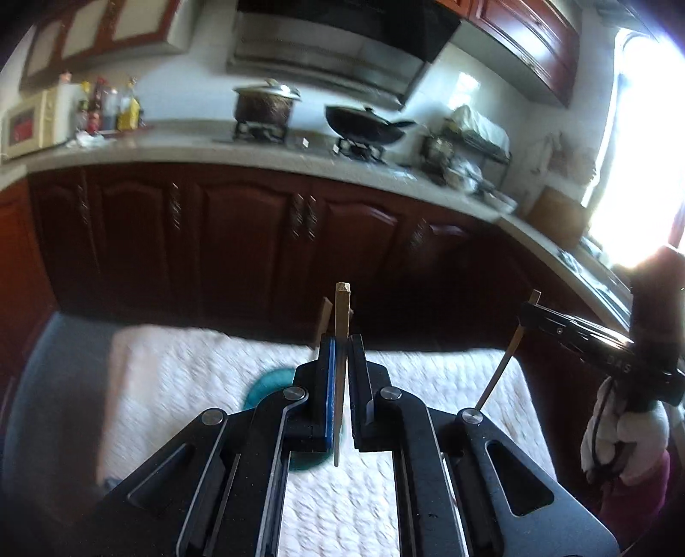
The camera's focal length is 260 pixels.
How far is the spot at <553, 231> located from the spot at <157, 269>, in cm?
Around 185.7 cm, point to point.

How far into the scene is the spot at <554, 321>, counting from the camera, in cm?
15.5 cm.

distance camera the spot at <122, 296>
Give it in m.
Looks like 0.807 m.

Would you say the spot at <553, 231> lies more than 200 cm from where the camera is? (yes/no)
No.

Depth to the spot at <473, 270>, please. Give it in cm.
108.3 cm.

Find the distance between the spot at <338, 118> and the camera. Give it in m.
Estimated at 0.831 m.

